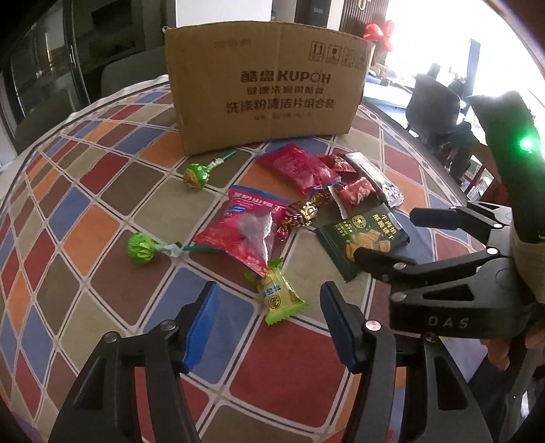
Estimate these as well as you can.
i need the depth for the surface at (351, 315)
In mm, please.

80 mm

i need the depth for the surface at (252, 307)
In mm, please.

143 mm

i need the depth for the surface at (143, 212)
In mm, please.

180 mm

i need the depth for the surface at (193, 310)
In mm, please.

84 mm

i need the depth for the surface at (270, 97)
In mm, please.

190 mm

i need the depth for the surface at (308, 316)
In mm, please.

142 mm

